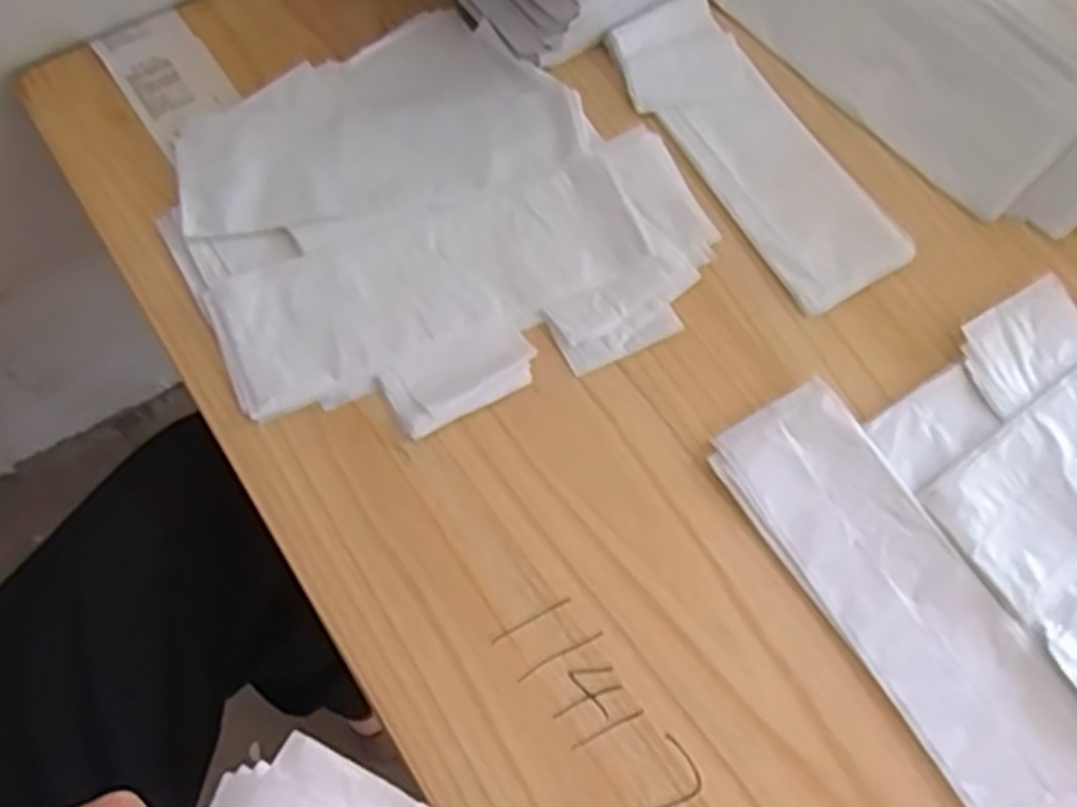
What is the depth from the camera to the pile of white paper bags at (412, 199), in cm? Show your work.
Edge pixels: (211, 321), (660, 138)
Physical size parallel to the image plane ~ 29.4 cm
Apparent size = sqrt((660 - 211)**2 + (321 - 138)**2) = 485 px
Focal length ~ 930 px
Depth = focal length * physical size / apparent size = 930 * 29.4 / 485 = 56.4 cm
